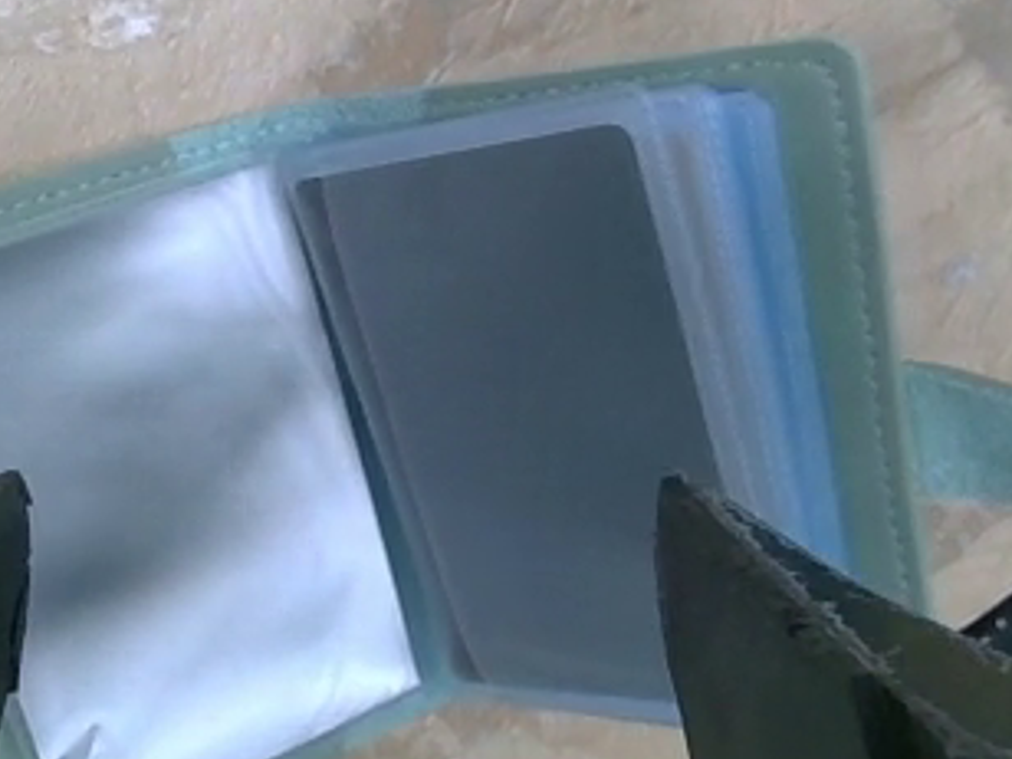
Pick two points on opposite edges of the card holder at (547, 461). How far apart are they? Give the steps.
Real size ≈ 9.7 cm
Opposite edges: (447, 87), (616, 716)
Apparent size = sqrt((616 - 447)^2 + (716 - 87)^2) = 651 px
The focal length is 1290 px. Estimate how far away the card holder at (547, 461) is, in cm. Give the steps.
Depth = focal length * real size / apparent size = 1290 * 9.7 / 651 = 19.2 cm
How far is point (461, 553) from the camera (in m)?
0.19
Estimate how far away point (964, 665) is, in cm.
9.1
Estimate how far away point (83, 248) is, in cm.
18.3
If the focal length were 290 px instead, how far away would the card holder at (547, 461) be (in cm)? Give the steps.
Depth = focal length * real size / apparent size = 290 * 9.7 / 651 = 4.3 cm
